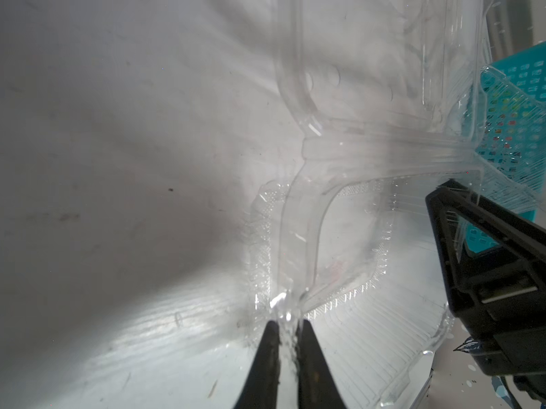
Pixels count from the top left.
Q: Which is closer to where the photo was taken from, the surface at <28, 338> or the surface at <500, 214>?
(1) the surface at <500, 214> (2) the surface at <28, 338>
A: (2) the surface at <28, 338>
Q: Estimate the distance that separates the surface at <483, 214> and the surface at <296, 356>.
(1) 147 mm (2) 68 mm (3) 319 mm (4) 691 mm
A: (1) 147 mm
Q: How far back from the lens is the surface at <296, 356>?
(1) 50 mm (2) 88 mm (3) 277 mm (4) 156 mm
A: (2) 88 mm
